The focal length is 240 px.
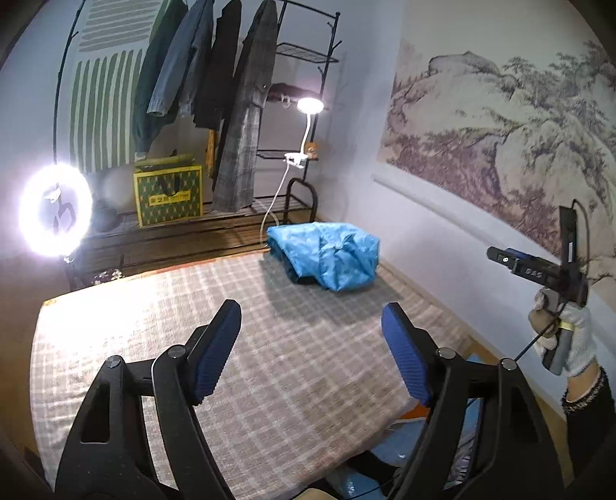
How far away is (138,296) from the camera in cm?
51.4

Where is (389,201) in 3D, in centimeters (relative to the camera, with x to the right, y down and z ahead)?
(51.2, -28.7, 138.9)

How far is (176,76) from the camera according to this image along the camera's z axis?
553mm

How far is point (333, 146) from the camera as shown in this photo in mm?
1766

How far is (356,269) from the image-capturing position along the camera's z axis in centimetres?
69.6

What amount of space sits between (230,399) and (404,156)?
4.544 feet

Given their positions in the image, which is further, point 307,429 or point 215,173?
point 215,173

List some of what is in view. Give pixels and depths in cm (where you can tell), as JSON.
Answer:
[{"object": "checked bedspread", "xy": [154, 315], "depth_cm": 48.1}, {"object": "landscape mural", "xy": [501, 134]}]

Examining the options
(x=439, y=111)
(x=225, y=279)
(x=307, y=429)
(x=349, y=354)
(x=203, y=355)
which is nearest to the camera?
(x=203, y=355)

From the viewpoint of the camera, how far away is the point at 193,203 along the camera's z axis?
103.8 cm

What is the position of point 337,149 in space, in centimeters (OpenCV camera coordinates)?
(23.7, -77.3, 173.6)

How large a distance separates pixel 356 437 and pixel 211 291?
50.1 centimetres

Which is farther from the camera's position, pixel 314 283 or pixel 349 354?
pixel 314 283

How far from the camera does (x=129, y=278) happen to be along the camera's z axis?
1.832ft

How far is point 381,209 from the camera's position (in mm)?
1453

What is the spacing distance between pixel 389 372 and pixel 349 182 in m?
1.448

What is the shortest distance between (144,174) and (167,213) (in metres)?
0.227

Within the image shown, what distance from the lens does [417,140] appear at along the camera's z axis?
3.677 ft
